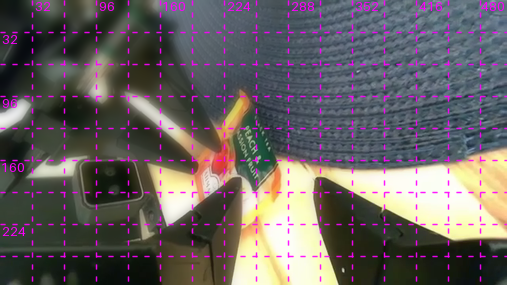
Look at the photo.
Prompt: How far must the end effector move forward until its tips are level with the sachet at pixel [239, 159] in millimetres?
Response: Approximately 38 mm

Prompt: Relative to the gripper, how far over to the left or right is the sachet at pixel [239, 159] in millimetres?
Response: Left by 21 mm

